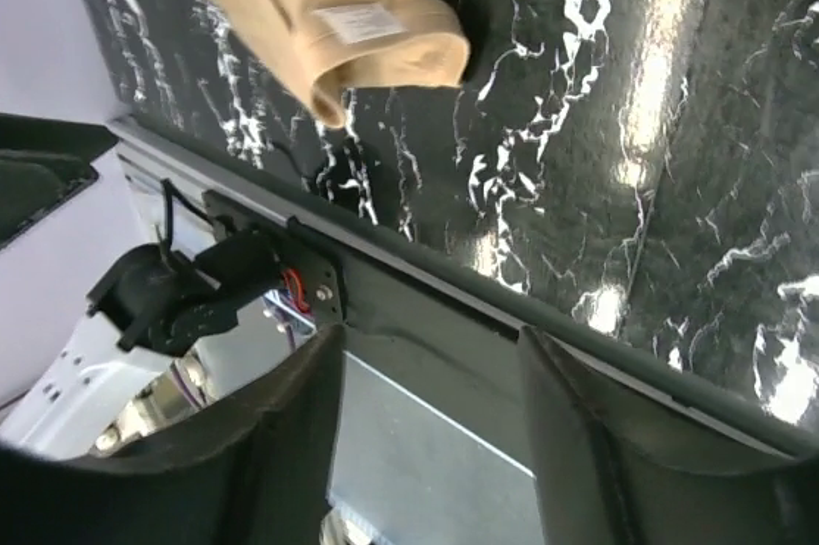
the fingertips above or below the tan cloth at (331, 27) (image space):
below
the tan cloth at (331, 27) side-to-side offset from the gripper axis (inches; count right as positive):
-1.8
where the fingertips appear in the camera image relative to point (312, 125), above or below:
below
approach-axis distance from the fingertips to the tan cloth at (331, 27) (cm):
16.6
